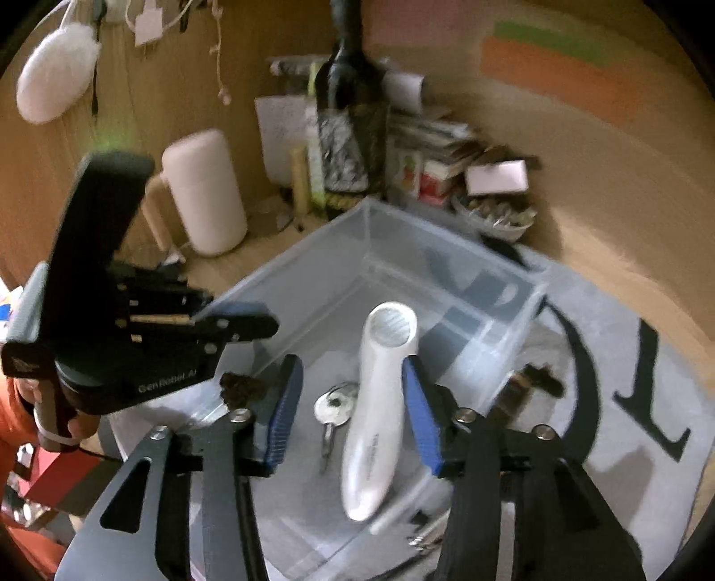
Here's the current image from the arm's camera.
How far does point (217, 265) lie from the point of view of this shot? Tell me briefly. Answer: The distance between the lens and point (217, 265) is 31.7 cm.
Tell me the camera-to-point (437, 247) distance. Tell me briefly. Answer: The distance from the camera to point (437, 247) is 20.2 cm.
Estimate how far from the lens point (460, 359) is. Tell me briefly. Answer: Measured from the camera, point (460, 359) is 20.5 cm away.
